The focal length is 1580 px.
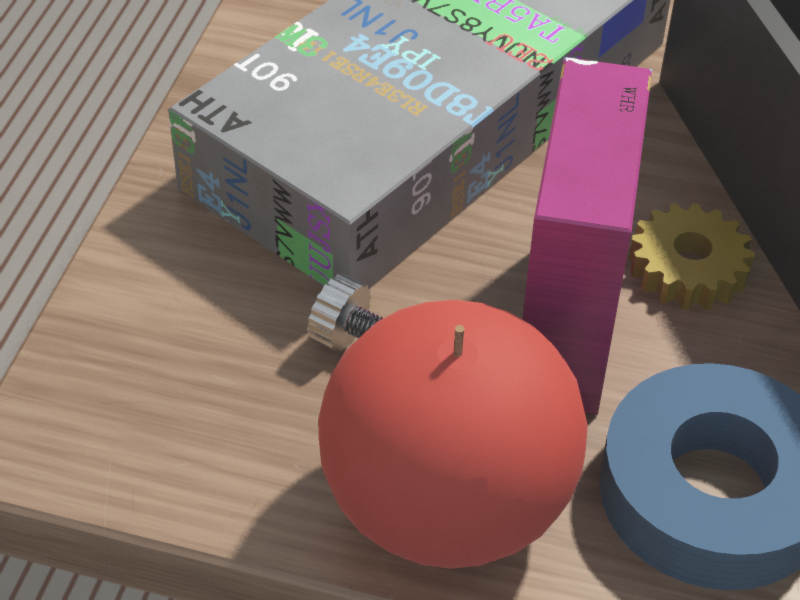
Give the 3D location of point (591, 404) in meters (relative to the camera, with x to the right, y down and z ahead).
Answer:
(0.061, 0.033, 0.499)

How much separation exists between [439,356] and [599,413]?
0.317ft

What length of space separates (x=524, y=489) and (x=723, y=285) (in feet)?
0.47

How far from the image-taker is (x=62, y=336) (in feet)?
1.71

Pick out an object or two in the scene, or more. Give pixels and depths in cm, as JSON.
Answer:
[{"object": "gear", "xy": [685, 273], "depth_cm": 53.2}]

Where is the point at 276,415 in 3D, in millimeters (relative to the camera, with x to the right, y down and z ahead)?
(-39, 37, 501)

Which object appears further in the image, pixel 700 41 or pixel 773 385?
pixel 700 41

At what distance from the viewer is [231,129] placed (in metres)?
0.53

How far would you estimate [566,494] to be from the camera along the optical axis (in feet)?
1.44

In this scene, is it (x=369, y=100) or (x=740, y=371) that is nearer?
(x=740, y=371)

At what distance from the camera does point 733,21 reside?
0.54m

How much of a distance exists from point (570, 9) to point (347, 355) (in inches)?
7.78

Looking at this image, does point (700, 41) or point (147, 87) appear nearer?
point (700, 41)

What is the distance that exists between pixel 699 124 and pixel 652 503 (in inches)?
7.13

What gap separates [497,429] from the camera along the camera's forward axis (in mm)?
417

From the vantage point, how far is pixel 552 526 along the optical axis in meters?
0.47

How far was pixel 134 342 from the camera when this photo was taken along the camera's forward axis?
1.706 feet

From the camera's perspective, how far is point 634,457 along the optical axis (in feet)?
1.54
